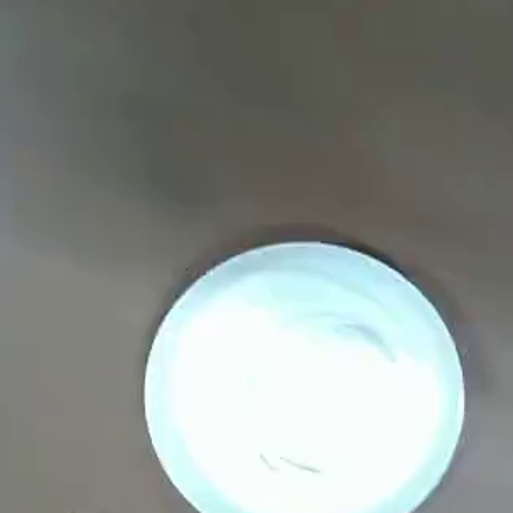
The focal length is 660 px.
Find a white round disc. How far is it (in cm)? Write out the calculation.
Position in the image: (306, 392)
Edge pixels: (145, 396), (463, 396)
Apparent size = 463 - 145 = 318 px
Actual size ≈ 18.5 cm
Depth = focal length * actual size / apparent size = 660 * 18.5 / 318 = 38.4 cm
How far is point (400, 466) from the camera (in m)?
0.394
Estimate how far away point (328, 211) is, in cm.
37.6
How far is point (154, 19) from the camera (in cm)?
35.9
